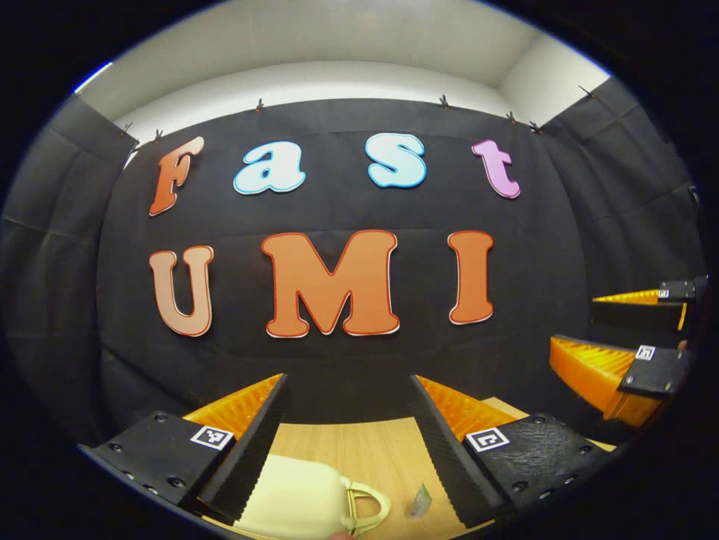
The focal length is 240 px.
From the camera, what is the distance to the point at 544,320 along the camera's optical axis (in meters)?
0.677

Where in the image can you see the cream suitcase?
(296, 499)

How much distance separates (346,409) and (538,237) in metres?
0.942

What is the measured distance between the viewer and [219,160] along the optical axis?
0.671 metres

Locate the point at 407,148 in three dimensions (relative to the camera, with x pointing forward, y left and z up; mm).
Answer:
(702, -166, 466)

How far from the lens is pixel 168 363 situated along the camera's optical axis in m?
0.562

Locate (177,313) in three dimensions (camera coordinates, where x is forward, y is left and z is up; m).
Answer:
(0.603, 0.588, -0.156)

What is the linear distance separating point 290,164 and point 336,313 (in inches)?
21.21

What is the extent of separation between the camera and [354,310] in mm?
640

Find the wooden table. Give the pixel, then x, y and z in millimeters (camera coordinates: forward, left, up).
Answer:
(352, 450), at (581, 16, -676)

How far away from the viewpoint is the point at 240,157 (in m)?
0.673

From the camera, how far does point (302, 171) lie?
2.224 ft

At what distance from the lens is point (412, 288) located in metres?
0.663

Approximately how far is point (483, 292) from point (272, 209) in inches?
27.09

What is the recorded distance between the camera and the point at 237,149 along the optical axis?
0.678 meters

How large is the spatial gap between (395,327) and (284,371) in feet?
1.163
